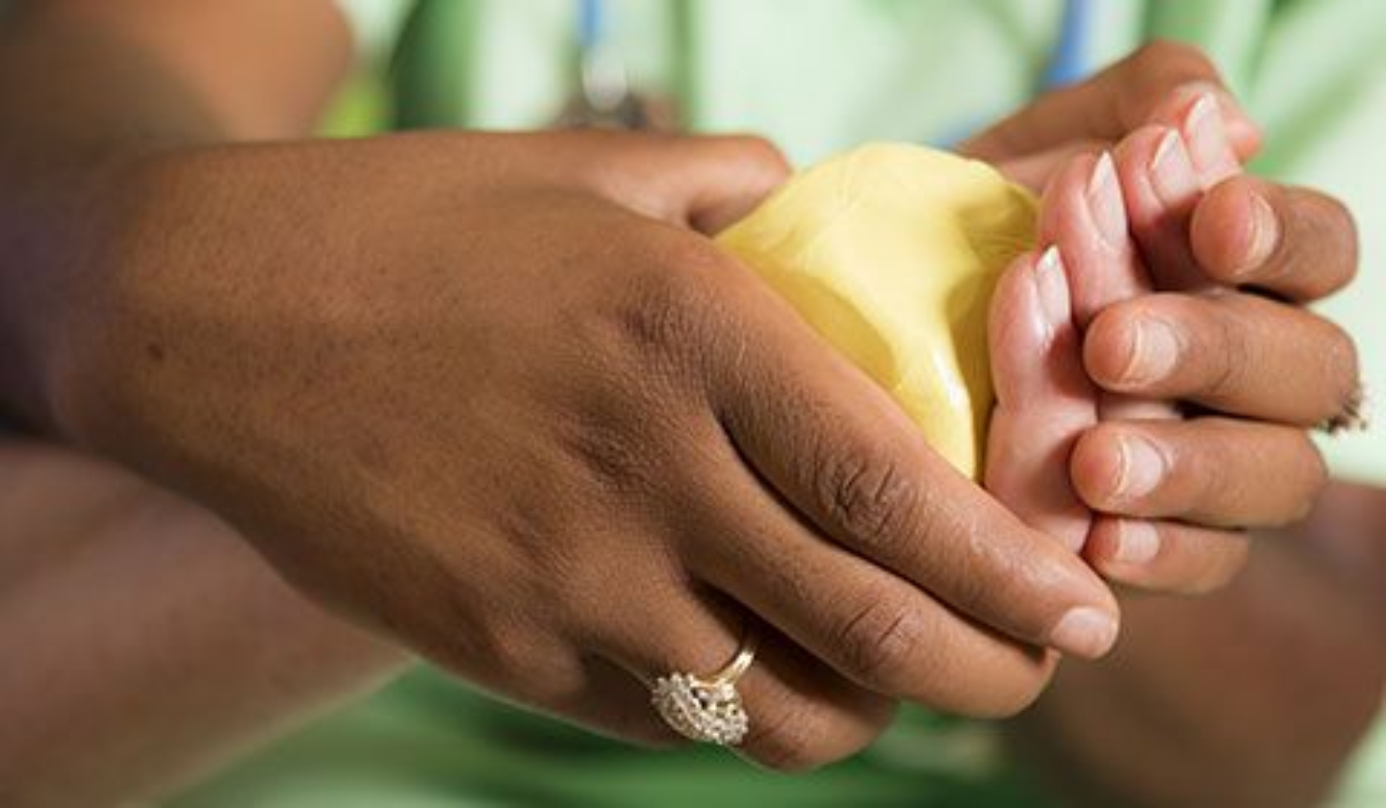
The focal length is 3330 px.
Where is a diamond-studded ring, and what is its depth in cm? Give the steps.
Location: (708, 699)
Edges: (671, 725), (755, 659)
Apparent size = sqrt((755 - 671)**2 + (725 - 659)**2) = 107 px
Actual size ~ 1.7 cm
Distance from the camera = focal length * actual size / apparent size = 3330 * 1.7 / 107 = 52.9 cm
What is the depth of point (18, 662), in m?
0.65
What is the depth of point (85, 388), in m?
0.59
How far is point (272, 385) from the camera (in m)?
0.56
